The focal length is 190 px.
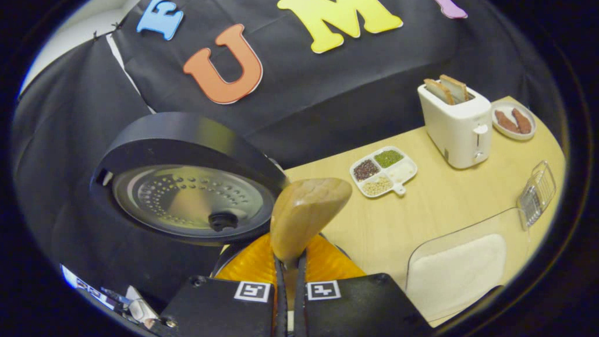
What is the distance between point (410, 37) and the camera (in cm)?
39.0

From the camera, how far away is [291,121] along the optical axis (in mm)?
670

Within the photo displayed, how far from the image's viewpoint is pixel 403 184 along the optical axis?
0.415 metres

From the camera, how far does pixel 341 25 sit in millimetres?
427

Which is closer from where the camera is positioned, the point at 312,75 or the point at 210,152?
the point at 210,152

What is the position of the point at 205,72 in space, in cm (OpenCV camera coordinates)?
(-36.1, -41.9, 56.6)

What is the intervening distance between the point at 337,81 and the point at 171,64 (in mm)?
681

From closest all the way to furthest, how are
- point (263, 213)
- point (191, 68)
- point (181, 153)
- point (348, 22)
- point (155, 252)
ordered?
point (181, 153)
point (263, 213)
point (348, 22)
point (191, 68)
point (155, 252)

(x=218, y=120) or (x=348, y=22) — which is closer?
(x=348, y=22)

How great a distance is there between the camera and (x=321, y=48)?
49.4 centimetres

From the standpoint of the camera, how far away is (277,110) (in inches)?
25.54

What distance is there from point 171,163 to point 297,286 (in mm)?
104

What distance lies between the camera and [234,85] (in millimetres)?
603

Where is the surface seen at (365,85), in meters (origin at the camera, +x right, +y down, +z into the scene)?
(0.230, -0.311, 0.546)

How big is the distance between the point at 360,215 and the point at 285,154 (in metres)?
0.444

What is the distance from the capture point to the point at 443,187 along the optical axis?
33.6cm

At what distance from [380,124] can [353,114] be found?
0.362 feet

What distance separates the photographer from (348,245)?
0.373 m

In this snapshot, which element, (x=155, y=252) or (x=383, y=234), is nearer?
(x=383, y=234)

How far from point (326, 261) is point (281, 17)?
0.721 m

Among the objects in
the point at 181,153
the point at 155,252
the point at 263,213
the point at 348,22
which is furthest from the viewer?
the point at 155,252

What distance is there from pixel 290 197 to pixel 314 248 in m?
0.055

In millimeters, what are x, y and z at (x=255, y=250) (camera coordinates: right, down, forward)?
(-27, 61, 108)
